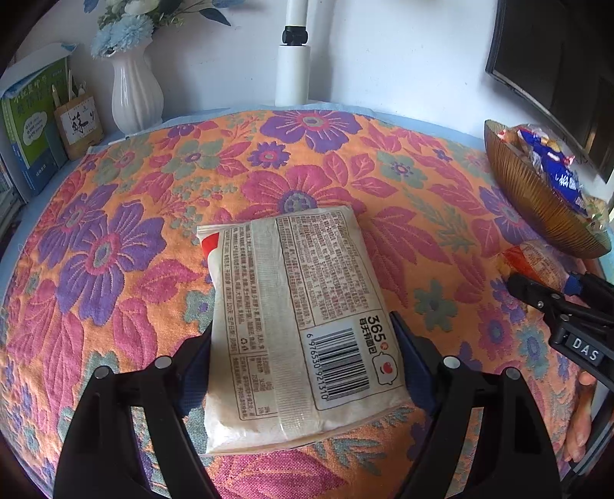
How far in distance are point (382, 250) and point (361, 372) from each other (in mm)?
90

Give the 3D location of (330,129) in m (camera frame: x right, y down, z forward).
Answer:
(0.026, -0.140, 0.241)

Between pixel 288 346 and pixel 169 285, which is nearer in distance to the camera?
pixel 288 346

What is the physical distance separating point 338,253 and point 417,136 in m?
0.267

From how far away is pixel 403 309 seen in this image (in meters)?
0.130

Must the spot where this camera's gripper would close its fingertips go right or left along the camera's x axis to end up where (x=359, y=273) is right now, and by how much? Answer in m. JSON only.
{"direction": "right", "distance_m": 0.027}

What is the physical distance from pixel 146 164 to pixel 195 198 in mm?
110

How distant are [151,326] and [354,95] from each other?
44.1cm

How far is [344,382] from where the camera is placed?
0.287 ft

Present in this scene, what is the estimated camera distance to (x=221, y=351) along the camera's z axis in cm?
9.5

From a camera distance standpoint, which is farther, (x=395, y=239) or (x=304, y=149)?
(x=304, y=149)

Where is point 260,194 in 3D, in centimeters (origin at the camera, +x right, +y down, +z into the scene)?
(-3.8, -4.7, 18.4)

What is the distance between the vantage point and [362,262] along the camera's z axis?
127 mm

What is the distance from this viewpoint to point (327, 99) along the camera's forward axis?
14.08 inches

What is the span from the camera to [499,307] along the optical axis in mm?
132

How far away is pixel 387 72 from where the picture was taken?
1.020 feet

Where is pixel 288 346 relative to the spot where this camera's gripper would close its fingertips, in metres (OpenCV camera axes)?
(-0.008, 0.005, -0.033)

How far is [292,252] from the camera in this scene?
0.417 feet

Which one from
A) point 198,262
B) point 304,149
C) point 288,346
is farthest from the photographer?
point 304,149

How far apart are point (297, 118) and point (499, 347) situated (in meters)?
0.298

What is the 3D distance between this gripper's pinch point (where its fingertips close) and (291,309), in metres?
0.026

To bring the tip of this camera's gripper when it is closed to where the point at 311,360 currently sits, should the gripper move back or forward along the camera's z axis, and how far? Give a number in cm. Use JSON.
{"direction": "back", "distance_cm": 3.7}

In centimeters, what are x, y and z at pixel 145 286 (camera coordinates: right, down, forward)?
(-10.3, 2.1, 12.4)

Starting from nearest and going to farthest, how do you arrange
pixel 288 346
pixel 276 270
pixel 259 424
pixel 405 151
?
1. pixel 259 424
2. pixel 288 346
3. pixel 276 270
4. pixel 405 151

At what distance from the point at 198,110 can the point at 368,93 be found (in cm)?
31.1

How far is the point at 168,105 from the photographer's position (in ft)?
1.054
